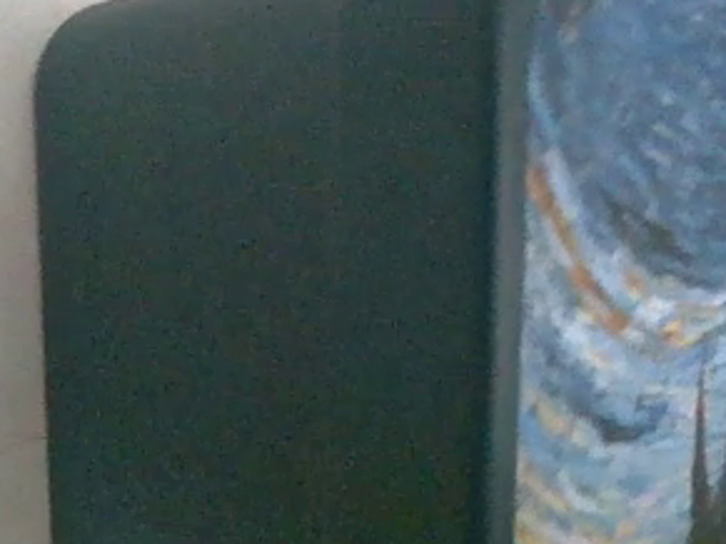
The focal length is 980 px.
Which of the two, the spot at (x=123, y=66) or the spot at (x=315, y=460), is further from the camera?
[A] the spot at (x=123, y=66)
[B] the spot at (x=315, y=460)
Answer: [A] the spot at (x=123, y=66)
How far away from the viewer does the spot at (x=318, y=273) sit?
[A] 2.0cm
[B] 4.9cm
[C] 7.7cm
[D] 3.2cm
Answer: [C] 7.7cm
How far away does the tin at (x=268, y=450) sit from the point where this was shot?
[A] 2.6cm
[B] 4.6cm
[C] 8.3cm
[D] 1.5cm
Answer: [C] 8.3cm
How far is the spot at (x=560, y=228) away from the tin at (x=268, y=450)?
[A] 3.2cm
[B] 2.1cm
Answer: [A] 3.2cm
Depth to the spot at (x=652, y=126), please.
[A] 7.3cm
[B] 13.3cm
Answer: [A] 7.3cm
